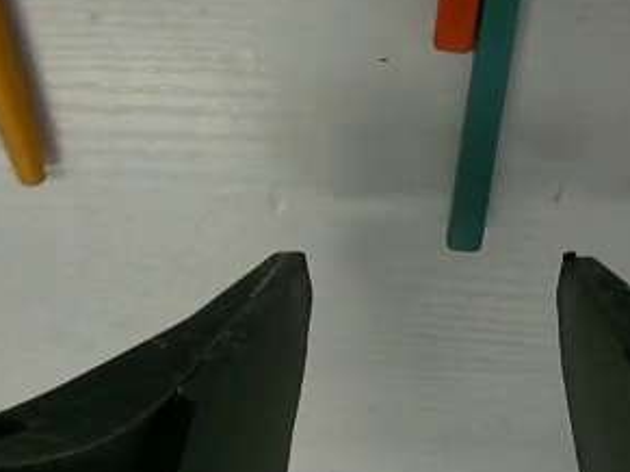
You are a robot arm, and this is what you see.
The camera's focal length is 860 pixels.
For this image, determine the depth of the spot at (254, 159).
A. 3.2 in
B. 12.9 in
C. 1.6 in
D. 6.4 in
D. 6.4 in

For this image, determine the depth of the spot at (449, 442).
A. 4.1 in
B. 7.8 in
B. 7.8 in

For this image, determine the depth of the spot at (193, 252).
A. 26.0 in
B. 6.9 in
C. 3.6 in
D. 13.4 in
B. 6.9 in

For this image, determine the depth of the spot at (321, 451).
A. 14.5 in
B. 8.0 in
B. 8.0 in

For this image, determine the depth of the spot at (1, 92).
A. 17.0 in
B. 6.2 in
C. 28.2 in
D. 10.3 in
B. 6.2 in

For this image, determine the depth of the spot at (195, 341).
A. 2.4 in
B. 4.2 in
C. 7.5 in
B. 4.2 in

